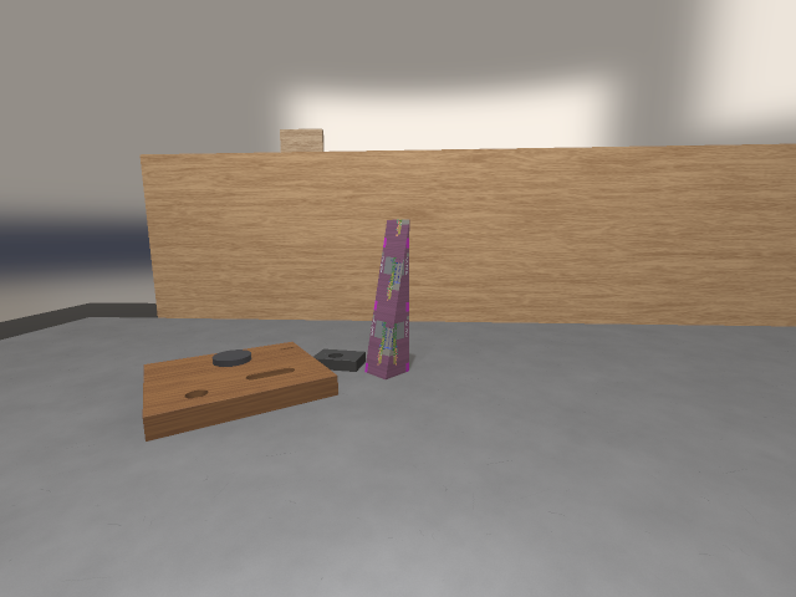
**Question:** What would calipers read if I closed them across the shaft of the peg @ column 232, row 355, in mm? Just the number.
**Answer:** 46

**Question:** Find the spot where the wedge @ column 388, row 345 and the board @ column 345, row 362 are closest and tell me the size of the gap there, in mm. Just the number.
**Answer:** 11

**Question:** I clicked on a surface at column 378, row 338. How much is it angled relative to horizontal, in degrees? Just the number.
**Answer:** 78

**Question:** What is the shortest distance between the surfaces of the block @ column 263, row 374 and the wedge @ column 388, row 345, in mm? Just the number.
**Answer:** 61

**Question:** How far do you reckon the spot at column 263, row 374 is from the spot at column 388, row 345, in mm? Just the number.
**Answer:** 155

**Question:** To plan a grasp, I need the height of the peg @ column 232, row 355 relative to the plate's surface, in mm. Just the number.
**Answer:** 8

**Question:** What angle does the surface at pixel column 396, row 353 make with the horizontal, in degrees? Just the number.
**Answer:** 89

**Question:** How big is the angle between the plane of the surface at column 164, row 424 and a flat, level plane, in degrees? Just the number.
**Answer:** 90

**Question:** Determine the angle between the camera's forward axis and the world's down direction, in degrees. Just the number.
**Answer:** 80

